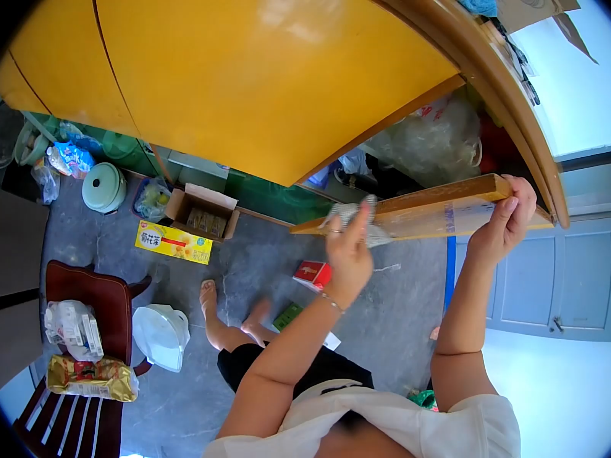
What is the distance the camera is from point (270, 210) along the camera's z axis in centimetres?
124.0

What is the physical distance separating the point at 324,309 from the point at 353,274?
65 millimetres

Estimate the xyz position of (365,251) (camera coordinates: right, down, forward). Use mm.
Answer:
(80, 30, 306)

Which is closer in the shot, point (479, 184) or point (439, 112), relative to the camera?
point (479, 184)

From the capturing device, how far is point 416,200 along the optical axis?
23.1cm

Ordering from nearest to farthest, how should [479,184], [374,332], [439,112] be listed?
[479,184] → [439,112] → [374,332]

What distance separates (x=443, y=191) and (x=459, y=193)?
0.019m

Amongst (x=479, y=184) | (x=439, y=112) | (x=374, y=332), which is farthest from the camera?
(x=374, y=332)

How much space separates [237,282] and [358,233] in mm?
993

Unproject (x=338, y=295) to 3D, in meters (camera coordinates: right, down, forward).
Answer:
(0.044, 0.090, 0.309)

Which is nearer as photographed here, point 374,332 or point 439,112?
point 439,112

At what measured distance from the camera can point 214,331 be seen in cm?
77.0

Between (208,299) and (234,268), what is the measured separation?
226 millimetres

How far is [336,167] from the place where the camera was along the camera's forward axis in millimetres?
627

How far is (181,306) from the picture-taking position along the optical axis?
105.7cm

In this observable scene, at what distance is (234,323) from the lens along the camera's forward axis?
110.5cm

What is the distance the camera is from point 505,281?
121.8cm

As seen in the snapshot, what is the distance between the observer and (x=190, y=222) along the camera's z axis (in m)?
1.040

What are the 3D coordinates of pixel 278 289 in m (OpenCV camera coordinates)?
(-0.144, 0.320, 1.229)

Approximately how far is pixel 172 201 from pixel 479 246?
2.802ft

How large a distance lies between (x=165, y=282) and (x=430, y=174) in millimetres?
1198

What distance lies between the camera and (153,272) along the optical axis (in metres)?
0.969
